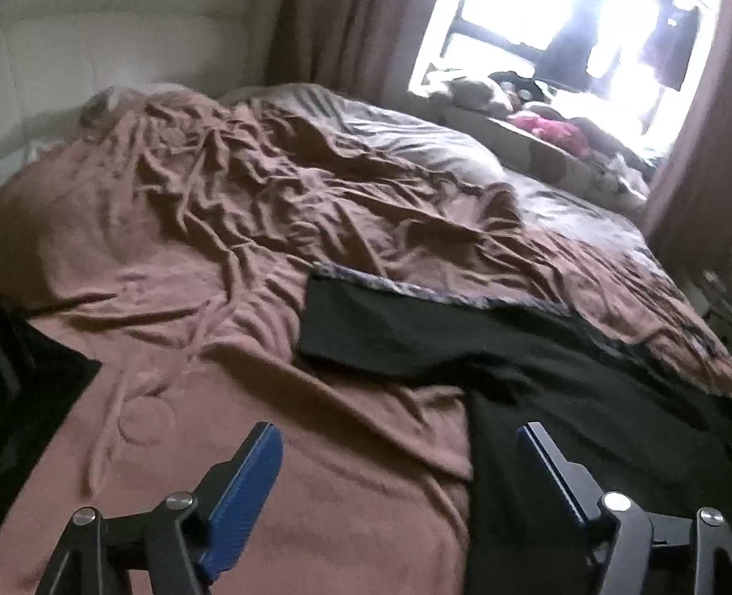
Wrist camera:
Out of the point at (420, 151) and the point at (503, 65), which is closer in?
[1] the point at (503, 65)
[2] the point at (420, 151)
2

Does the point at (352, 393) lie beyond 200 mm of the camera?
[1] No
[2] Yes
2

Estimate the real-world distance between the point at (423, 350) and the point at (503, 65).
[1] 2180 mm
[2] 4676 mm
1

Which is closer to where the photo was taken from, the point at (493, 68) or the point at (423, 350)?
[1] the point at (493, 68)
[2] the point at (423, 350)
2

Compare the depth of the point at (529, 593) and the point at (323, 191). Which is farther?
[1] the point at (323, 191)
[2] the point at (529, 593)
1

